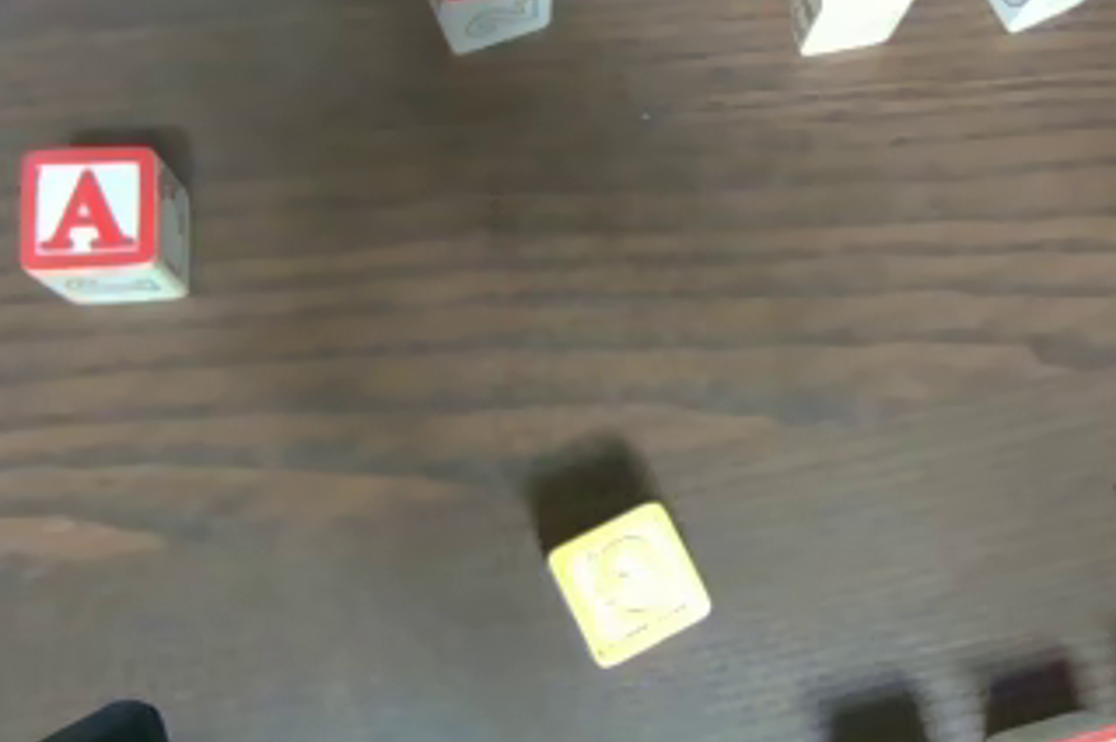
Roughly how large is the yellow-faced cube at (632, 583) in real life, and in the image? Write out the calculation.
Real size ≈ 3.0 cm
Endpoints: (571, 614), (687, 556)
Size in pixels = √((687 - 571)² + (614 - 556)²) = 130 px
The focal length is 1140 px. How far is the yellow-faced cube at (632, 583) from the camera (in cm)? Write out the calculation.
Depth = focal length × real size / size in pixels = 1140 × 3.0 / 130 = 26.3 cm
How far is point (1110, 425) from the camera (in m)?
0.332
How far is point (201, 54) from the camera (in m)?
0.309
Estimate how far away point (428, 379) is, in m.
0.302
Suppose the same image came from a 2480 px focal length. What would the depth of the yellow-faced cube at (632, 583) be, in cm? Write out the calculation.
Depth = focal length × real size / size in pixels = 2480 × 3.0 / 130 = 57.2 cm
